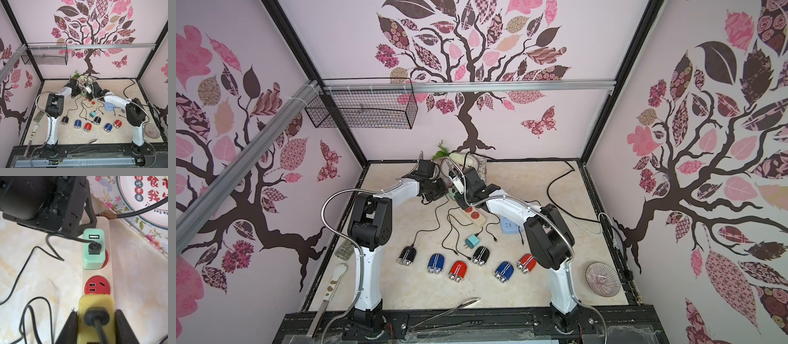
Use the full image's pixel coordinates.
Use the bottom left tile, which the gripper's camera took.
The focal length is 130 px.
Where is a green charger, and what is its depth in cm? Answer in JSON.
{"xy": [92, 263], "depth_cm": 15.8}
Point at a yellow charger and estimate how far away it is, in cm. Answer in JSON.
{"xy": [86, 333], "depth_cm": 7.9}
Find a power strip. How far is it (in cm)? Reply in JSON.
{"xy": [109, 269], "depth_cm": 19.4}
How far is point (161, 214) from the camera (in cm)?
26.1
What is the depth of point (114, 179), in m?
0.284
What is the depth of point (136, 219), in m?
0.259
